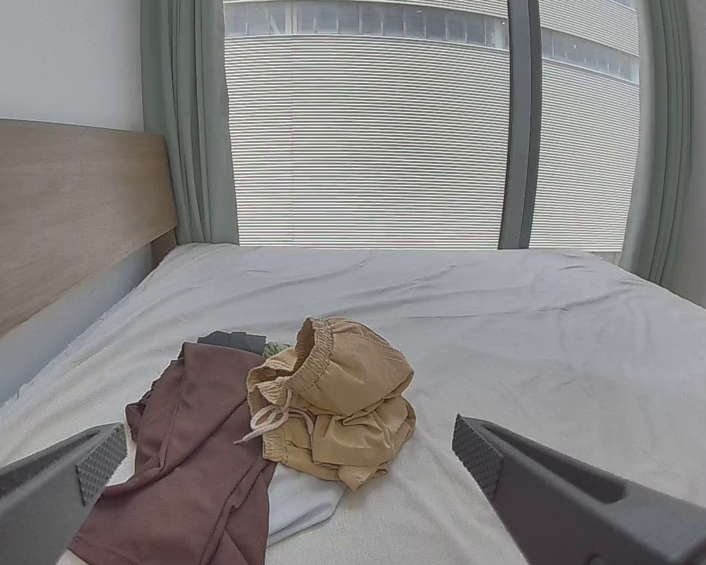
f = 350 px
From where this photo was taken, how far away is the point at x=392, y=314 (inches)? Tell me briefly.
The point at x=392, y=314 is at a depth of 35.4 inches.

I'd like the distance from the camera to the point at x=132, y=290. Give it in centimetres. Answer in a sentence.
The camera is separated from the point at x=132, y=290 by 90.4 centimetres.

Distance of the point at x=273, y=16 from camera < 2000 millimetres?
Yes

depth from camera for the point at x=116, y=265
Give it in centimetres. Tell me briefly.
The point at x=116, y=265 is at a depth of 88.9 centimetres.

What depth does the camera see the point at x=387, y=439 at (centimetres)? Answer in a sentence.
The range from the camera to the point at x=387, y=439 is 45.6 centimetres.

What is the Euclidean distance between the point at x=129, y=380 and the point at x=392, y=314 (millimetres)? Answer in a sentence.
A straight line from the point at x=129, y=380 to the point at x=392, y=314 would be 621 millimetres long.

